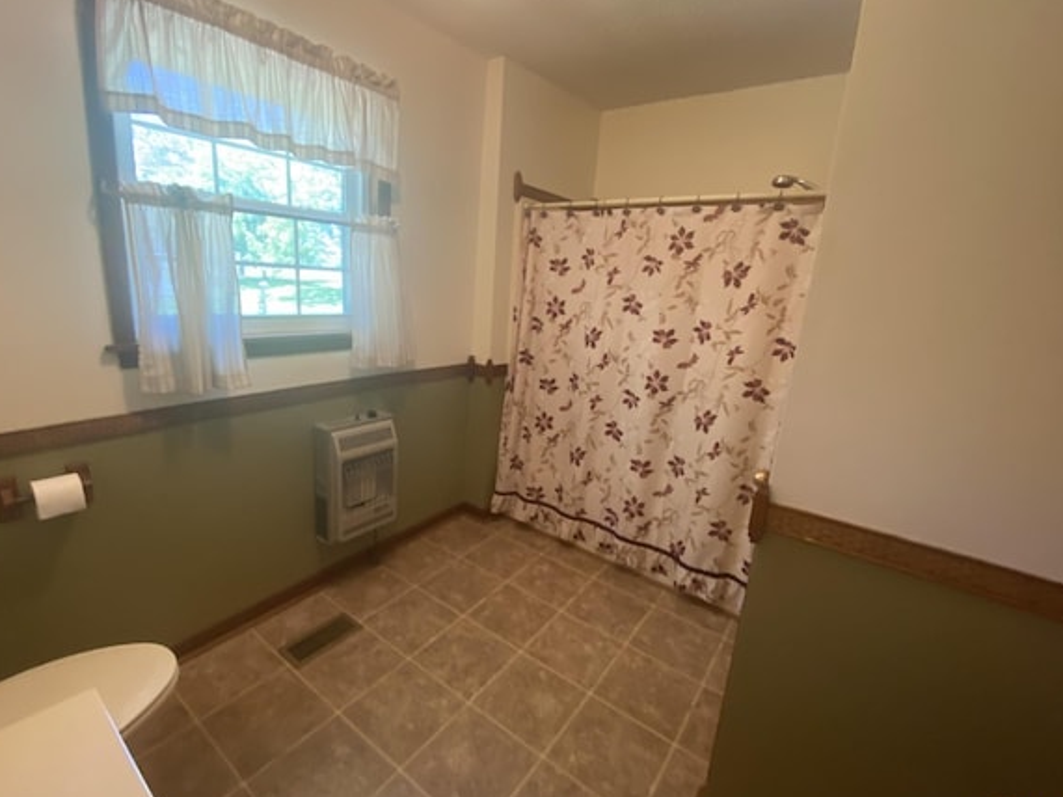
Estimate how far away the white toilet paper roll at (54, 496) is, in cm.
126.7
